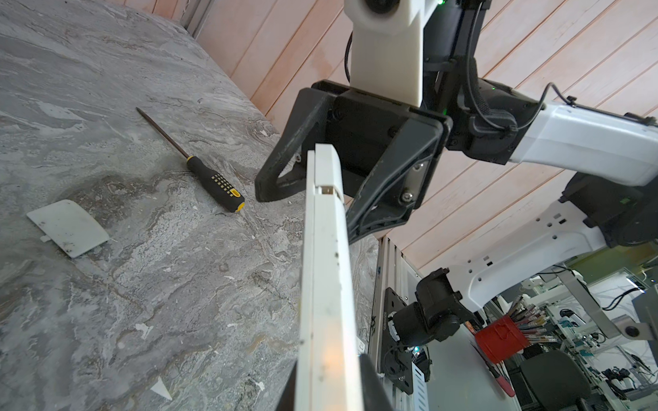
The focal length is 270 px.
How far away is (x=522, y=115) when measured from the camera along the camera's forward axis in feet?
0.855

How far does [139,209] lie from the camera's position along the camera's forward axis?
0.293m

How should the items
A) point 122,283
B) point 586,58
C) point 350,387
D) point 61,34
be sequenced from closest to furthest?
point 350,387, point 122,283, point 61,34, point 586,58

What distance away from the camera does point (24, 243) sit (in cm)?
20.9

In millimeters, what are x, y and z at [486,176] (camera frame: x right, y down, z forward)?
(402, -68, 678)

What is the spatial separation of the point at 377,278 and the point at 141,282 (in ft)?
1.486

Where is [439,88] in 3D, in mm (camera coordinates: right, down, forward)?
(98, -97, 241)

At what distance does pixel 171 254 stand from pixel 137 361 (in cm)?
10.3

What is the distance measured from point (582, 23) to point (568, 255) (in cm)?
47.4

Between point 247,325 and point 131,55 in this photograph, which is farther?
point 131,55

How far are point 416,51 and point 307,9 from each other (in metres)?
0.594

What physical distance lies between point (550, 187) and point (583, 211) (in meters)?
0.370

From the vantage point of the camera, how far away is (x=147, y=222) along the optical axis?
0.290 metres

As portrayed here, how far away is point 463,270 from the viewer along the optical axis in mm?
431

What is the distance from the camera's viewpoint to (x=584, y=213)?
35.2cm

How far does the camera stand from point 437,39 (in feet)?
0.703

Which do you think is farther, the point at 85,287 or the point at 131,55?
the point at 131,55

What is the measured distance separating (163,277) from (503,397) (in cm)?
87.6

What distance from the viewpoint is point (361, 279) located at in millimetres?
536

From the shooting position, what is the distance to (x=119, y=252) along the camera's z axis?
252 mm

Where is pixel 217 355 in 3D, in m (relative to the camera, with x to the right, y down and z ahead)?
(-0.109, 0.138, 0.256)

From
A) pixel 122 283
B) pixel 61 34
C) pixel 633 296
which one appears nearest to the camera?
pixel 122 283

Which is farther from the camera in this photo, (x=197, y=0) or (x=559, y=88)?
(x=197, y=0)
